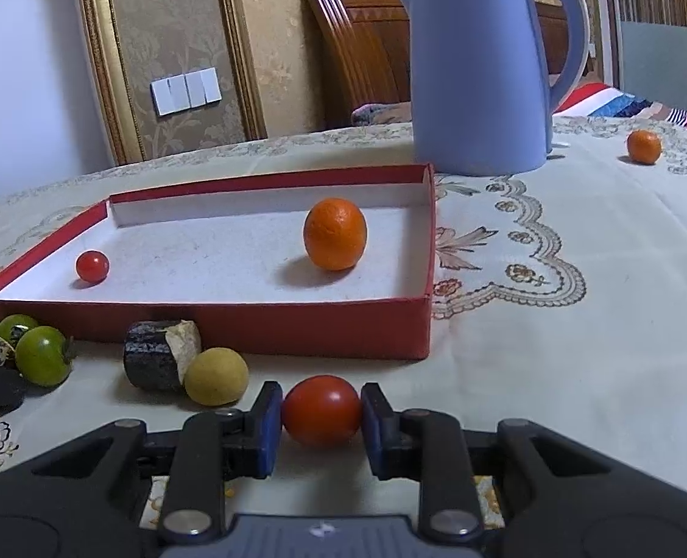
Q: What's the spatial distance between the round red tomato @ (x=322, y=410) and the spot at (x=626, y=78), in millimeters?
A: That's roughly 3783 millimeters.
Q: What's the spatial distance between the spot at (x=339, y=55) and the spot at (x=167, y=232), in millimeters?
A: That's roughly 997 millimeters.
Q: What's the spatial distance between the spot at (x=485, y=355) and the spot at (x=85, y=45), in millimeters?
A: That's roughly 1086 millimeters.
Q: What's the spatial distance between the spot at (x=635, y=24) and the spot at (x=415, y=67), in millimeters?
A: That's roughly 3405 millimeters.
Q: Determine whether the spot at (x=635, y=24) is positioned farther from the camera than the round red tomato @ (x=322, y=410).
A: Yes.
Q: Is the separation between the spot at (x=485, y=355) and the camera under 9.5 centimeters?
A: No.
